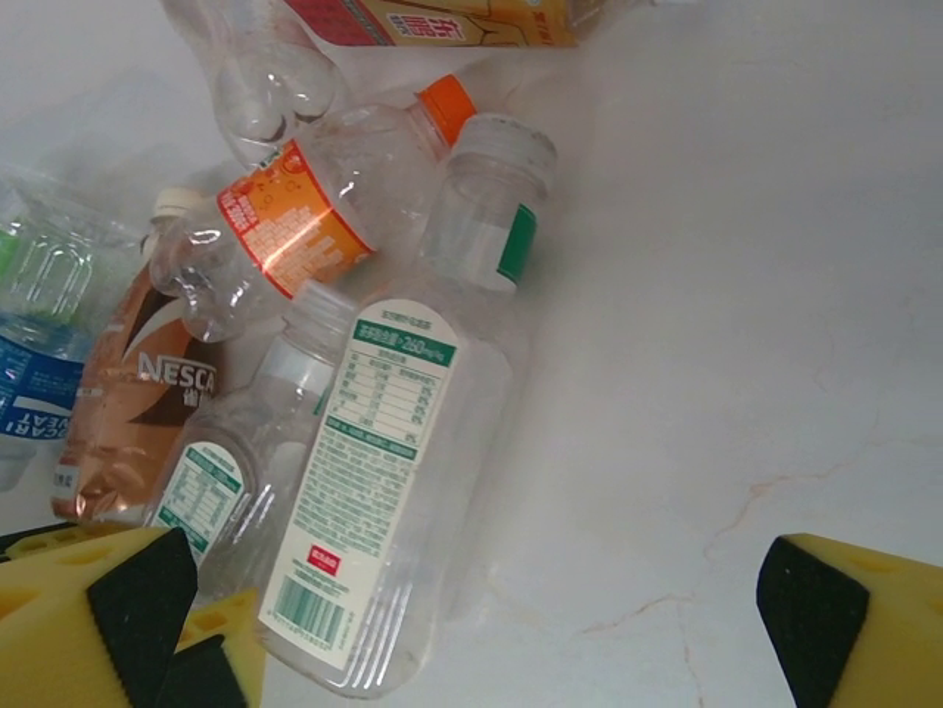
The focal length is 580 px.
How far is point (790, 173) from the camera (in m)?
0.214
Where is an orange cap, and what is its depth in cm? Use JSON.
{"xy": [447, 102], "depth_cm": 23.9}
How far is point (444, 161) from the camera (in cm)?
24.9
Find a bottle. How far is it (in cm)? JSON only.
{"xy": [355, 601], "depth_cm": 18.1}
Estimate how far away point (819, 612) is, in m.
0.080
